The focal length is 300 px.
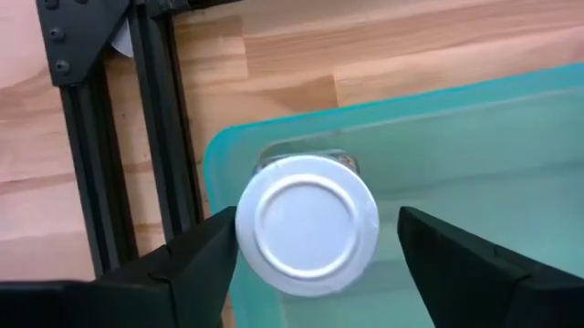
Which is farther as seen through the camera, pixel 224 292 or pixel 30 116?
pixel 30 116

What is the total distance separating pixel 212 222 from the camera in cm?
8.8

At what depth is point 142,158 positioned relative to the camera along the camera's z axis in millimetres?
209

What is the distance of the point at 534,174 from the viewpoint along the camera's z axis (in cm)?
18.3

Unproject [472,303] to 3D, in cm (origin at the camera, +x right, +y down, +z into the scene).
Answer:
(4.2, 3.3, 6.9)

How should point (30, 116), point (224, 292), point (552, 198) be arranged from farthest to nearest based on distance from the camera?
point (30, 116) → point (552, 198) → point (224, 292)

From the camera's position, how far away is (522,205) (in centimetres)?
18.5

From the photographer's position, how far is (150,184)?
210mm

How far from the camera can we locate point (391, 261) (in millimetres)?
196

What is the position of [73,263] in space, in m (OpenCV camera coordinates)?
(-0.167, 0.073, 0.221)

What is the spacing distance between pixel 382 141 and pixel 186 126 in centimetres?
13.1

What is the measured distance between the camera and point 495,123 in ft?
0.600

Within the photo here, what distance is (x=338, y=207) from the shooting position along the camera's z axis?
91mm

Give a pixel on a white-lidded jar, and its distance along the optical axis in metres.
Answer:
(306, 224), 0.091 metres

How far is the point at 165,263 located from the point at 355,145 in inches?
5.91

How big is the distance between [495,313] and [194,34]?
21.3cm

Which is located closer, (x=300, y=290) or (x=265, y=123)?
(x=300, y=290)

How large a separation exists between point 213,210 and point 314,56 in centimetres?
12.4
